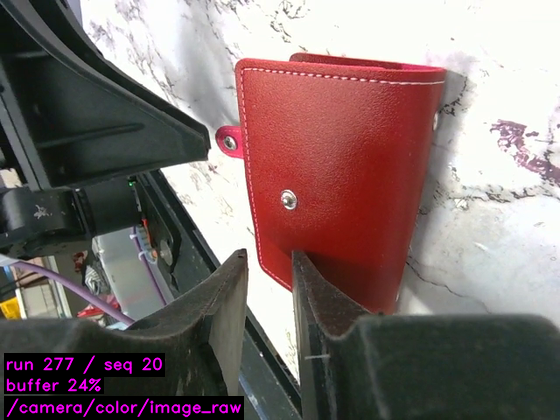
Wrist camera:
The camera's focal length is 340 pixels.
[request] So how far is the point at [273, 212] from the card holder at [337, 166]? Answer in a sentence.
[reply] As the crow flies, the point at [273, 212] to the card holder at [337, 166] is 4.4 cm.
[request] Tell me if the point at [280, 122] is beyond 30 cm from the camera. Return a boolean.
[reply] false
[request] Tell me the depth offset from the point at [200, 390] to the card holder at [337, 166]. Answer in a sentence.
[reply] The front-to-back separation from the point at [200, 390] back to the card holder at [337, 166] is 5.5 cm.
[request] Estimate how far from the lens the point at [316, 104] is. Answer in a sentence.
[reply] From where the picture was taken, the point at [316, 104] is about 11.7 cm away.
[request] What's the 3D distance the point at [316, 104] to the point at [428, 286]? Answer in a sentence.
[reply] The vector from the point at [316, 104] to the point at [428, 286] has a length of 8.3 cm.
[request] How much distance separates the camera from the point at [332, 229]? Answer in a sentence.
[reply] From the viewpoint of this photo, the point at [332, 229] is 13.8 cm away.
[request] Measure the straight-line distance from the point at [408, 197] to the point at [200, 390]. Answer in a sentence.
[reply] The vector from the point at [408, 197] to the point at [200, 390] has a length of 8.9 cm.
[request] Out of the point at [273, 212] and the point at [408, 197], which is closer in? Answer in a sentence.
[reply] Measured from the camera, the closer of the point at [273, 212] and the point at [408, 197] is the point at [408, 197].
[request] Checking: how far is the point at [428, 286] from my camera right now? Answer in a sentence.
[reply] The camera is separated from the point at [428, 286] by 13.6 cm.
